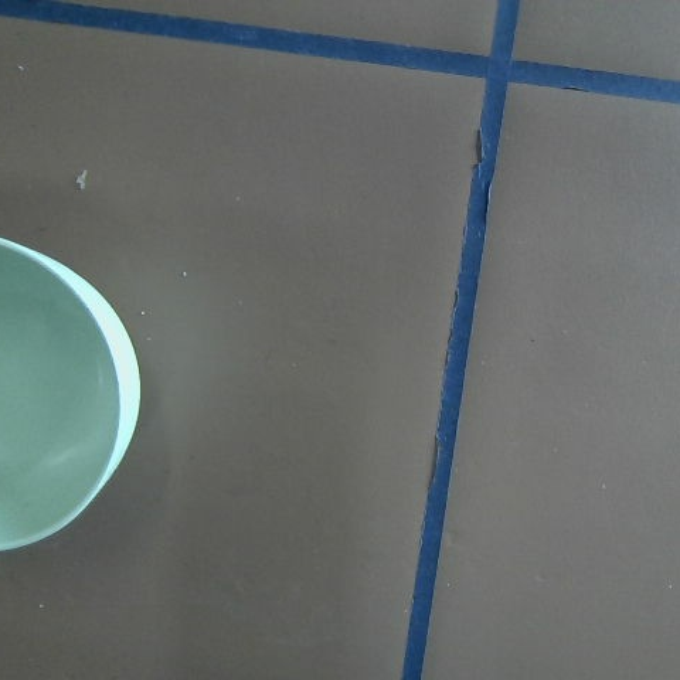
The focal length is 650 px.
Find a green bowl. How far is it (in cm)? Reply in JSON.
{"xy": [60, 361], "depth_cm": 31.3}
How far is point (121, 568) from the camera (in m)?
0.334
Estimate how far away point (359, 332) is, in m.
0.317
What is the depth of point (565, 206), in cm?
30.8
